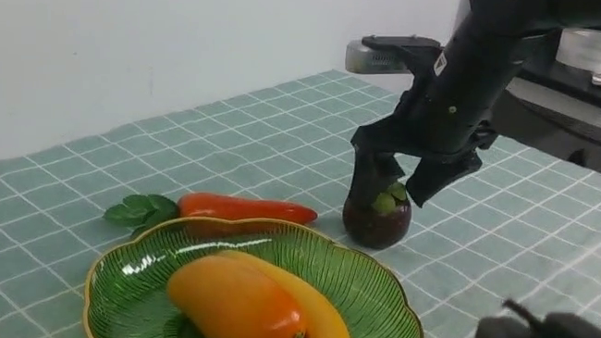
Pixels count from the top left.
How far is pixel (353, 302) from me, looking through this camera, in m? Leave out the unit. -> 0.655
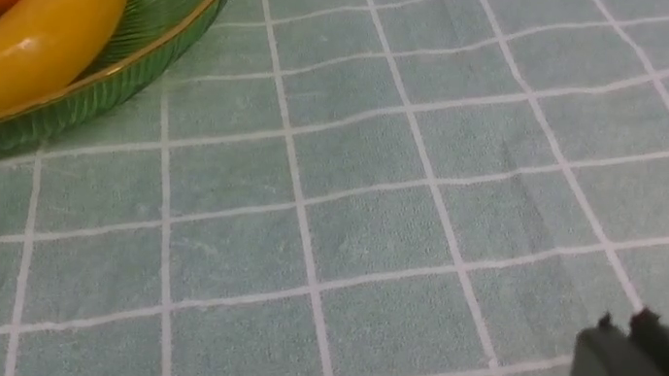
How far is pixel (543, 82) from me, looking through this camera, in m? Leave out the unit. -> 0.342
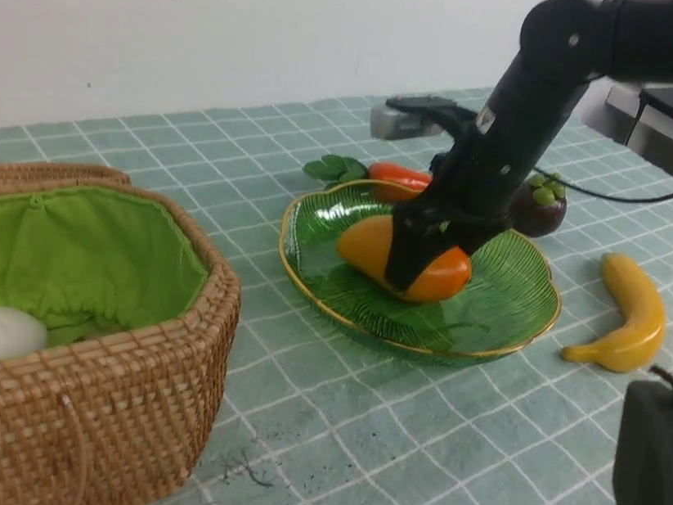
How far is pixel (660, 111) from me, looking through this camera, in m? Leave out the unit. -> 1.237
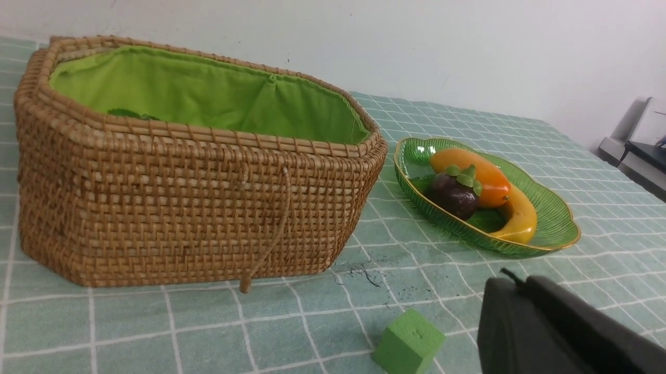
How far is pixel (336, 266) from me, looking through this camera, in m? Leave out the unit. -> 0.419
